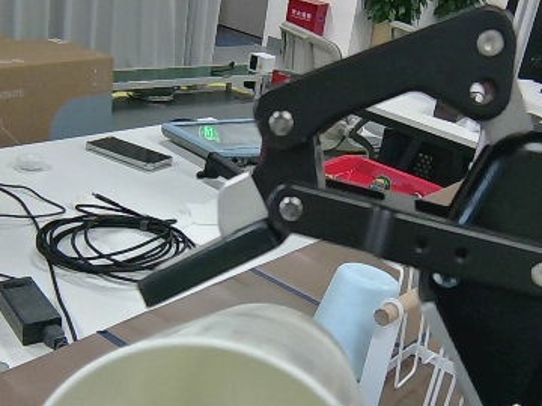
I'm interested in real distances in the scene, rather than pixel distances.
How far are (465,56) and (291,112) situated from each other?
4.0 cm

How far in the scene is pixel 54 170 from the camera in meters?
1.316

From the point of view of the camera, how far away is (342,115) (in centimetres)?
15.6

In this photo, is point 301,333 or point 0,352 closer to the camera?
point 301,333

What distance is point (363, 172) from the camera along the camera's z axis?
4.963 ft

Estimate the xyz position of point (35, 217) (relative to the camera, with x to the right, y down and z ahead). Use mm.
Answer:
(-366, 23, 1126)

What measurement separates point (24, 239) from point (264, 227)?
964 mm

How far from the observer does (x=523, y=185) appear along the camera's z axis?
151 millimetres

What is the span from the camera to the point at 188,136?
1.524m

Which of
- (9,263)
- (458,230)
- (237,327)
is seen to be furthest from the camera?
(9,263)

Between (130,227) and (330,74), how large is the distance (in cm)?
101.0

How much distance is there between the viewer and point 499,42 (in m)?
0.149

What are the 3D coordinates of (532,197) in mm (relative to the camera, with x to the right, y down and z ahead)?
(58, -1, 151)

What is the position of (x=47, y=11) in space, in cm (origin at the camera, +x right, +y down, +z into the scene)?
(-118.3, -101.9, 389.0)

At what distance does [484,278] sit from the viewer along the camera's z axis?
5.85 inches

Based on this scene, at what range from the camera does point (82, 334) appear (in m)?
0.857

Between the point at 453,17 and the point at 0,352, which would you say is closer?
the point at 453,17

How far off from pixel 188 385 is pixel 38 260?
2.788 feet

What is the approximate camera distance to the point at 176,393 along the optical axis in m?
0.207

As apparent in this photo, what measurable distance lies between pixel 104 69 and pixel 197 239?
236.6 centimetres

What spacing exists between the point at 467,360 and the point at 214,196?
3.855 feet

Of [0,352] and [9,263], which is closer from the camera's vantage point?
[0,352]

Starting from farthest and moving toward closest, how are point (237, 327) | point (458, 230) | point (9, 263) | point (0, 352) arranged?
point (9, 263)
point (0, 352)
point (237, 327)
point (458, 230)
